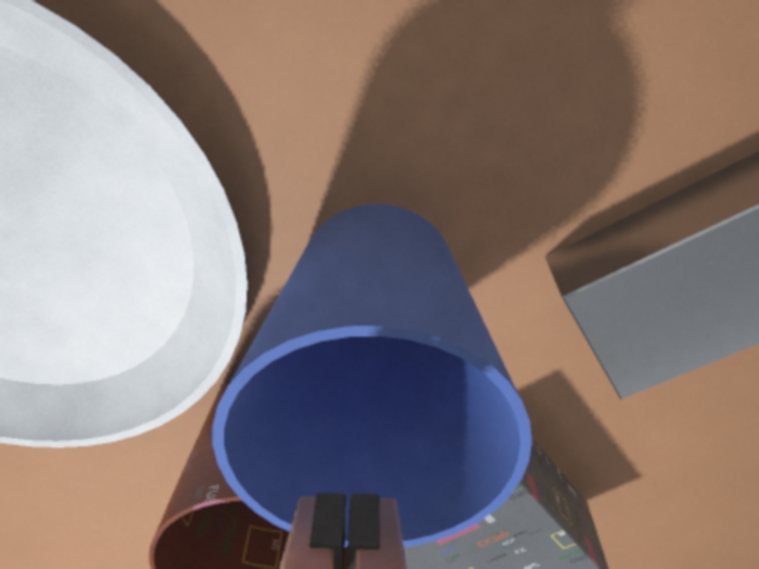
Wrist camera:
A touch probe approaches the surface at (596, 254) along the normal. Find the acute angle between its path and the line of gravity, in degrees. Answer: ~90 deg
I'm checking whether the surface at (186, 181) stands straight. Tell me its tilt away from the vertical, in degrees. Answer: ~54 deg
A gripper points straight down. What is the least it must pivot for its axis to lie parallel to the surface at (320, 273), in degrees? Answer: ~8 deg
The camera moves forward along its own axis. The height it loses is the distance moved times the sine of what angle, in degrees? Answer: ~57 deg
